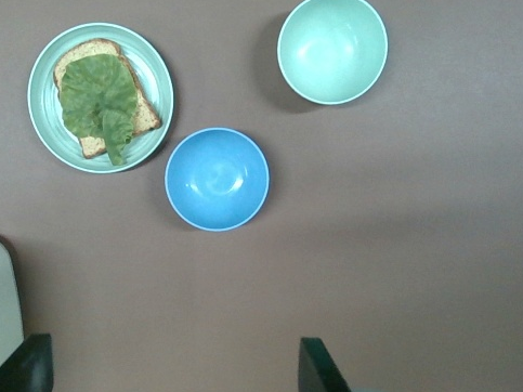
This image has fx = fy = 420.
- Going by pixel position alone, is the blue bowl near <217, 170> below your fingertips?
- No.
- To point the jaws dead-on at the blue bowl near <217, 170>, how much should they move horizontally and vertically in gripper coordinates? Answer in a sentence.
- It's 30 millimetres to the right and 68 millimetres up.
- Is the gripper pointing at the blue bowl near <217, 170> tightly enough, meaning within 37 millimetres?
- No
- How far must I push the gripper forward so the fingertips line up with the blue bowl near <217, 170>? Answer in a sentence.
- I'd say 436 millimetres.
